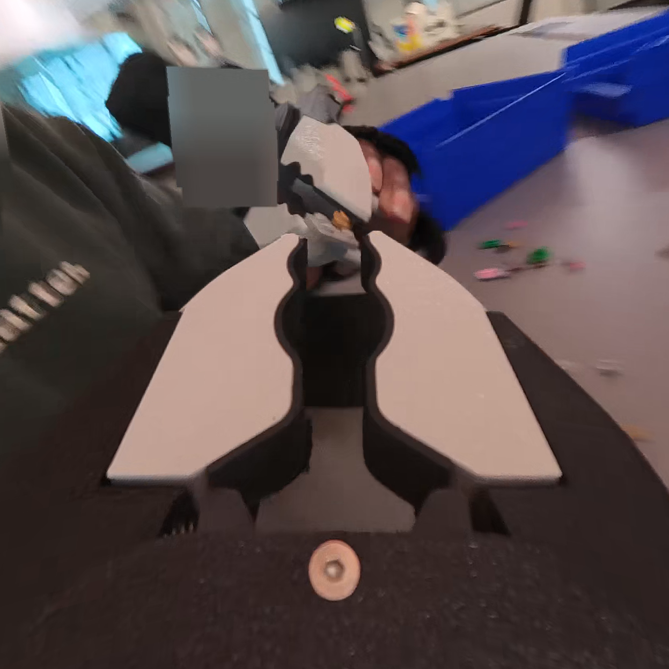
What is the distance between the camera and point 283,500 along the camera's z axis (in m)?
0.280

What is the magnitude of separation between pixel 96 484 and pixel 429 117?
72.6 cm

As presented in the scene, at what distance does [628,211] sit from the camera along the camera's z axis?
40.4 cm

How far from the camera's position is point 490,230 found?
460mm

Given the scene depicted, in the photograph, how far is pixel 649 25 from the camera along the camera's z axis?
2.050 feet

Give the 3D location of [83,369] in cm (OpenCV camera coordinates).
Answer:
(-14.8, 1.7, 26.2)

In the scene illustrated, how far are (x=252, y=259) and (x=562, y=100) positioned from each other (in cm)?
59.2

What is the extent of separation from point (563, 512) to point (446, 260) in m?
0.400

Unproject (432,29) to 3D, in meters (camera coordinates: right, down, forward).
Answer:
(0.656, -2.044, 2.589)

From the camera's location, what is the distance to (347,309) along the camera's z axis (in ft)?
1.279

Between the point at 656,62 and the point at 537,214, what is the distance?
0.276 metres

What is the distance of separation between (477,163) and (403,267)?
433 millimetres

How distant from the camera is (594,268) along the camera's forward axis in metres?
0.352

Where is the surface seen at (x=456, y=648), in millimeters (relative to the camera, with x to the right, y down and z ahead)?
(12, 31, 50)

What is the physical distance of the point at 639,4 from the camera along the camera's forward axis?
14.165 feet

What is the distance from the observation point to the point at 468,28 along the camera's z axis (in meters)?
2.793

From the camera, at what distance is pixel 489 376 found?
3.20 inches
